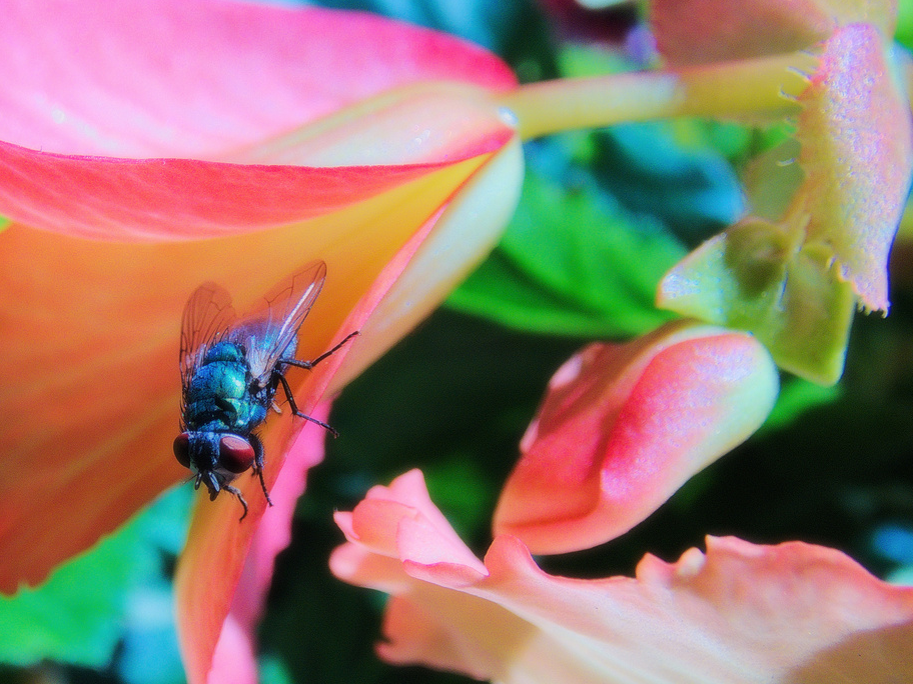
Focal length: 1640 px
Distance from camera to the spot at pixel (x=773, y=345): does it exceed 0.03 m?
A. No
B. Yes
B
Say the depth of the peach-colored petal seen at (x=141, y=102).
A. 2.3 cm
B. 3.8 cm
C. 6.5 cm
C
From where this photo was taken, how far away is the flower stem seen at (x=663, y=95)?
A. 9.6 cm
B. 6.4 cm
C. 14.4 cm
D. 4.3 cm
B
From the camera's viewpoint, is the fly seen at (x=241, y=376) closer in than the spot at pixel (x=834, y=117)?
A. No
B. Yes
A
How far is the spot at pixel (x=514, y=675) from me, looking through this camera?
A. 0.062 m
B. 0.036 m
A
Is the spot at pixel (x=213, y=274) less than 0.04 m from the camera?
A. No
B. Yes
A
